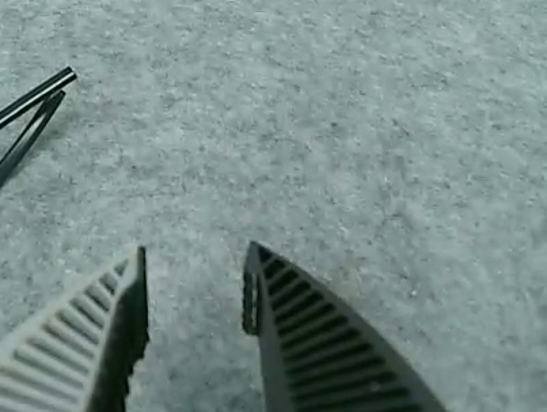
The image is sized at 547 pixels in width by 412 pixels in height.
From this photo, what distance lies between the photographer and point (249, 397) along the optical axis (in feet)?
0.567

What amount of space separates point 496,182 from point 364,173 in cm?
5.1

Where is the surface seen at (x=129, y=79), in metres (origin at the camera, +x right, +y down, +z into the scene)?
(-0.050, -0.044, 0.209)

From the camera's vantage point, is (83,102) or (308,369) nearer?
(308,369)

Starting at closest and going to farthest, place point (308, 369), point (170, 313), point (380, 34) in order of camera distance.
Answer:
point (308, 369)
point (170, 313)
point (380, 34)

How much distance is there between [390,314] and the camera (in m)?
0.199

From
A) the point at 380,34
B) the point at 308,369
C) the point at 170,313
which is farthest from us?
the point at 380,34

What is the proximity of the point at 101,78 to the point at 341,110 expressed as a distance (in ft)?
0.294

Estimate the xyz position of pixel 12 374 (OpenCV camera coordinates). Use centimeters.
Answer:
(-3.8, 2.5, 8.8)

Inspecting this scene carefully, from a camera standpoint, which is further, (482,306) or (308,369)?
(482,306)

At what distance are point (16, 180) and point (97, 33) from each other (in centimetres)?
6.8

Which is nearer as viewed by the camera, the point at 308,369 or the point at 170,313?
the point at 308,369

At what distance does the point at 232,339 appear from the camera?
0.581ft

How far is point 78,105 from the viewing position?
19.7 cm

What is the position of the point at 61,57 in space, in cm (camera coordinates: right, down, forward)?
(-7.3, -5.1, 20.4)

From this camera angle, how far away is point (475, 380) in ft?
0.655

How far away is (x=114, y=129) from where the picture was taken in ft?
0.644

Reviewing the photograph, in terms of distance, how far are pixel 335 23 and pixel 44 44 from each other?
121 millimetres

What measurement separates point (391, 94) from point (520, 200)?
0.196ft

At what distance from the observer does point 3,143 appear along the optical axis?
182mm

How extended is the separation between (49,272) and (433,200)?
132mm

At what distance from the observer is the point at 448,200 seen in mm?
226

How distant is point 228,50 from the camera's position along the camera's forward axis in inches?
9.08
